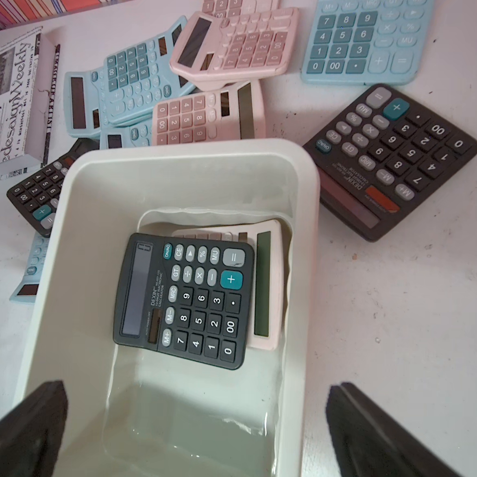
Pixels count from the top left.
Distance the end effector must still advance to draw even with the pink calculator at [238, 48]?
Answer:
34.1 cm
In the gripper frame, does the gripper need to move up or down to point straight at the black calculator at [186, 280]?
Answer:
down
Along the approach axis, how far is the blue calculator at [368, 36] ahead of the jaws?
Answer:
31.3 cm
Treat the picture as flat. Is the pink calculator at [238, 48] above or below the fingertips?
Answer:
above
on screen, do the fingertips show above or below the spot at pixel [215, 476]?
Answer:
above
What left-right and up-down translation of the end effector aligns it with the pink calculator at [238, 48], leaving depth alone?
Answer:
4.1 cm to the right / 13.9 cm up
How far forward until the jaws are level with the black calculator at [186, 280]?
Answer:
18.3 cm
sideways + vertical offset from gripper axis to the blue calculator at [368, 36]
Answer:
18.5 cm to the right / 14.6 cm up
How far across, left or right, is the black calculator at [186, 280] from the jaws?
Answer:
1.8 cm to the left
